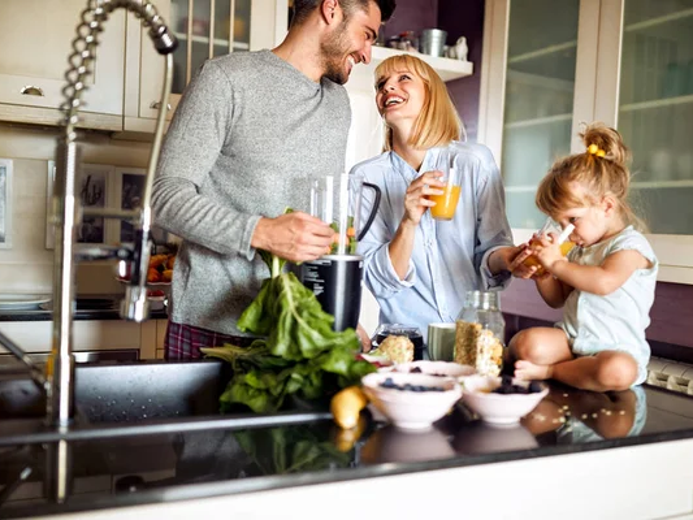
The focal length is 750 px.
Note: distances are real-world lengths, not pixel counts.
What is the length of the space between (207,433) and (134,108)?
1.97 meters

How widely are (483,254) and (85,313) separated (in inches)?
54.3

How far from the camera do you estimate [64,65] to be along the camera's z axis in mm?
2604

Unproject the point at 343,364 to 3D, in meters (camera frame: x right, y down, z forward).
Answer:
(0.00, 0.15, 1.08)

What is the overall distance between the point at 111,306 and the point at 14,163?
733mm

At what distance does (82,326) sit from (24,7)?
1101 millimetres

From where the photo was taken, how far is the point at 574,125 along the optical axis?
256cm

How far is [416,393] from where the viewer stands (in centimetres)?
96

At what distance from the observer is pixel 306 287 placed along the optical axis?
1273 millimetres

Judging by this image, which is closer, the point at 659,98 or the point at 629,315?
the point at 629,315

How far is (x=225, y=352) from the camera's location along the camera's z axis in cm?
132

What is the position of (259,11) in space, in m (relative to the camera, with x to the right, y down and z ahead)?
(-0.32, -0.93, 2.80)

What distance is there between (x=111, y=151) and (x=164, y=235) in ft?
1.29

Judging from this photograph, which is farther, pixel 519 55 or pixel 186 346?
pixel 519 55

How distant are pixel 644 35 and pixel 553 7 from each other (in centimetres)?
47

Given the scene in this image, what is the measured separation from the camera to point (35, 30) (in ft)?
8.39

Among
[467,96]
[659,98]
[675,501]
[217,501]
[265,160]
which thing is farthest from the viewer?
[467,96]

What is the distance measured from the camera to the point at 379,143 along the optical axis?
3.38 metres

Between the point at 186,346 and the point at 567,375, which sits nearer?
the point at 567,375

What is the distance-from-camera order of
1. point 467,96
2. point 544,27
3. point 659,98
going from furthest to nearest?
point 467,96, point 544,27, point 659,98

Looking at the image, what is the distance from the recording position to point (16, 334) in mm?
2428

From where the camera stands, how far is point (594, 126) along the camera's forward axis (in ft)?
5.27

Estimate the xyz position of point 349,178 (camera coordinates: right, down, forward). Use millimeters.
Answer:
(5, -142, 1314)
